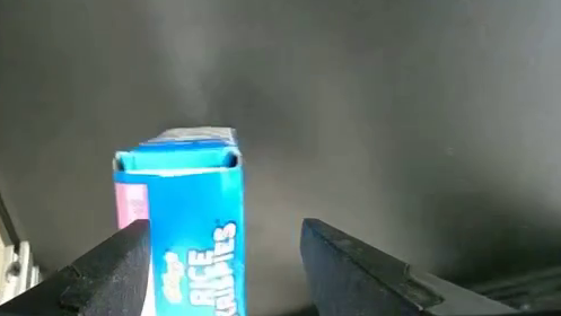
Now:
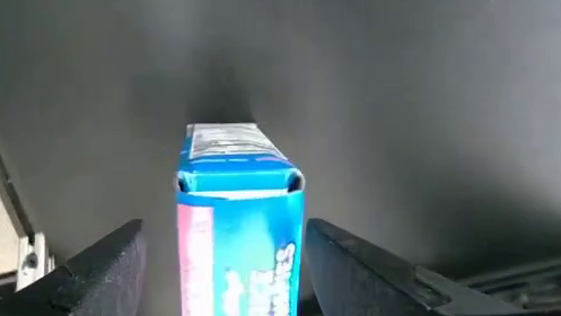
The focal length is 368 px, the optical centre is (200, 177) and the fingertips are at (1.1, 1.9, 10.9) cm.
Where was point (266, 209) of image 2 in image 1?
[200, 185]
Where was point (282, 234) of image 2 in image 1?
[220, 212]
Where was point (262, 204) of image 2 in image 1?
[195, 181]
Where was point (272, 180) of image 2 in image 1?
[208, 157]
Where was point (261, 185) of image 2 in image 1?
[197, 163]
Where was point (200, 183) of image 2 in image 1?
[136, 162]
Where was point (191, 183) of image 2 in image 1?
[127, 162]
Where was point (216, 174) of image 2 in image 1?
[152, 153]
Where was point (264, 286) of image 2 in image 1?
[204, 267]
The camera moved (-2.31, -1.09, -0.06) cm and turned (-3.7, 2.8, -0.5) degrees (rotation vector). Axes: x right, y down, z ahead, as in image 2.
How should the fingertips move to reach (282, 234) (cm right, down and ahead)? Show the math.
Same point in image 1: (220, 212)
Lens distortion: small
Without the rotation = (220, 212) rotated by (3.7, -2.8, 0.5) degrees = (202, 188)
Parallax in x = 202 - 282 = -80 px
Pixels from centre = 202 - 200 = 2 px
Depth = (focal length · move right - pixels from centre · move ahead) / parallax = (368 · (-2.31) - 2 · (-0.06)) / (-80) = (-850.08 - (-0.12)) / (-80) = -849.96 / (-80) = 10.6 cm
Right of the camera = (x - centre x) · depth / focal length = (282 - 200) · 10.6 / 368 = 2.4 cm
Down from the camera = (y - centre y) · depth / focal length = (234 - 177) · 10.6 / 368 = 1.6 cm
Offset = (right, down, depth) - fingertips = (2.4, 1.6, 10.6) - (1.1, 1.9, 10.9) = (1.3, -0.3, -0.3) cm
Between the fingers? yes
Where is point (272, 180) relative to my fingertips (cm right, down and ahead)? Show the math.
Same point in image 1: (208, 157)
Lens distortion: small
Without the rotation = (208, 157) rotated by (3.7, -2.8, 0.5) degrees = (190, 133)
Parallax in x = 190 - 272 = -82 px
Pixels from centre = 190 - 200 = -10 px
Depth = (focal length · move right - pixels from centre · move ahead) / parallax = (368 · (-2.31) - (-10) · (-0.06)) / (-82) = (-850.08 - 0.6) / (-82) = -850.68 / (-82) = 10.4 cm
Right of the camera = (x - centre x) · depth / focal length = (272 - 200) · 10.4 / 368 = 2.0 cm
Down from the camera = (y - centre y) · depth / focal length = (180 - 177) · 10.4 / 368 = 0.1 cm
Offset = (right, down, depth) - fingertips = (2.0, 0.1, 10.4) - (1.1, 1.9, 10.9) = (0.9, -1.8, -0.5) cm
Between the fingers? no
